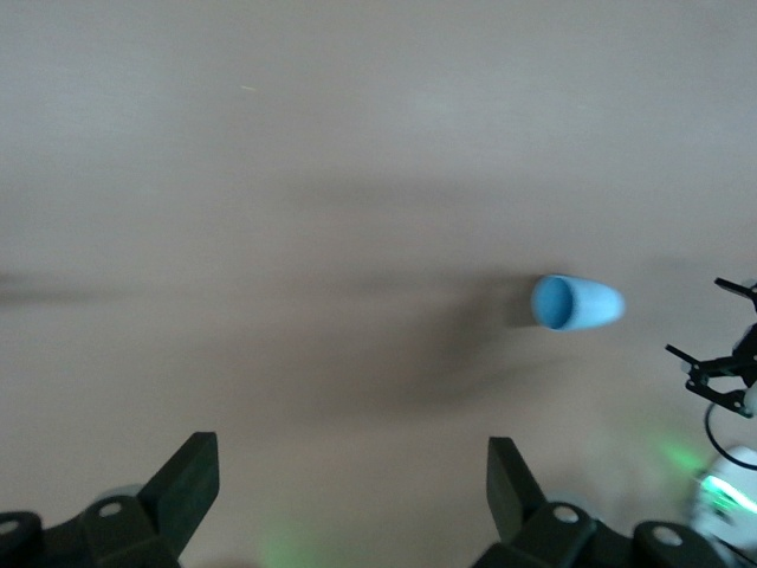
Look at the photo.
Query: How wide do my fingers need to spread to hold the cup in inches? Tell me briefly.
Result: Looks like 2.8 in.
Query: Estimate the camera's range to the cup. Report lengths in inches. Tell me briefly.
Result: The depth is 24.4 in.
